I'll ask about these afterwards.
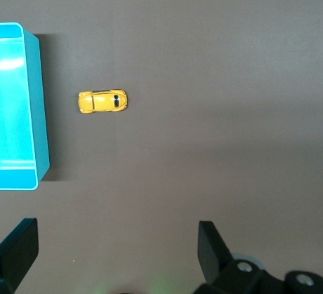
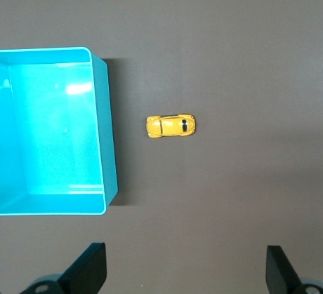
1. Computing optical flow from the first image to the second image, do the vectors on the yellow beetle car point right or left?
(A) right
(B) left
(A)
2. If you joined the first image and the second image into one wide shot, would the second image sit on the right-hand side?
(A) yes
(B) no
(B)
